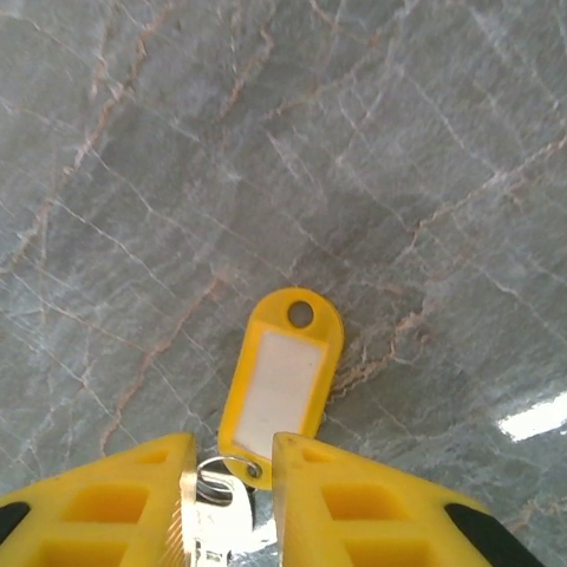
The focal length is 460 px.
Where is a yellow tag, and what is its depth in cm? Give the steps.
Position in the image: (282, 378)
Edge pixels: (251, 484), (308, 290)
Apparent size = √((308 - 251)² + (484 - 290)²) = 202 px
True size ≈ 4.9 cm
Depth = focal length · true size / apparent size = 460 · 4.9 / 202 = 11.2 cm
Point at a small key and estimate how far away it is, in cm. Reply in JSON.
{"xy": [208, 508], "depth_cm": 11.5}
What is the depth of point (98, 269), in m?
0.120
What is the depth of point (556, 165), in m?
0.092
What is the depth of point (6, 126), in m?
0.123
